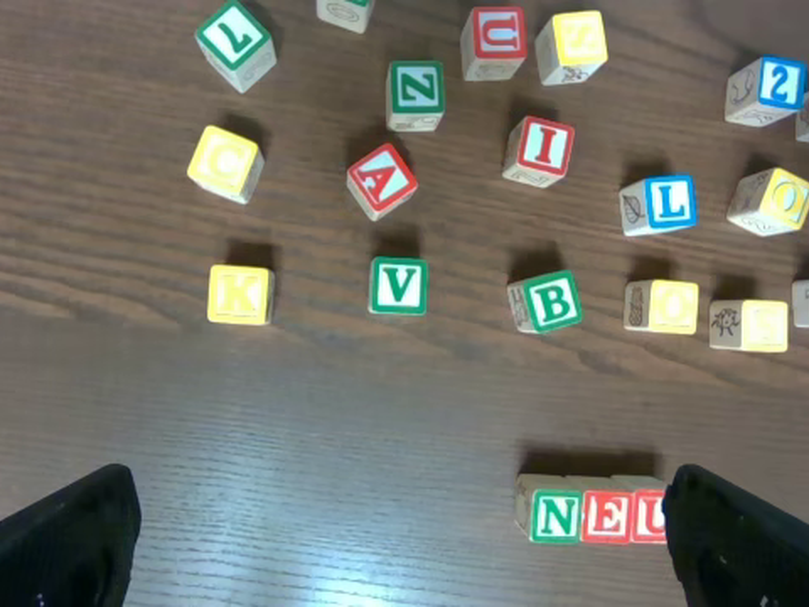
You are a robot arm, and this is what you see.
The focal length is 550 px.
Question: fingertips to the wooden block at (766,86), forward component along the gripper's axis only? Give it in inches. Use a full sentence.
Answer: The approach depth from the fingertips to the wooden block at (766,86) is about 11.1 inches.

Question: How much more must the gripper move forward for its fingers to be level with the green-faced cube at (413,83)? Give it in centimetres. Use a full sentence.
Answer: Along the tool axis, the green-faced cube at (413,83) sits beyond the tool tip by 25.6 centimetres.

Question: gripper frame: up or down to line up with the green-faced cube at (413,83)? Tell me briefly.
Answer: Move up.

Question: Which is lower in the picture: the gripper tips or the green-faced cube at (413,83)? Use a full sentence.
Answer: The gripper tips are lower in the picture.

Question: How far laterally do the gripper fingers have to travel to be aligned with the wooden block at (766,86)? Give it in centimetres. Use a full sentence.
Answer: The TCP must translate sideways to align with the wooden block at (766,86), by 22.3 centimetres right.

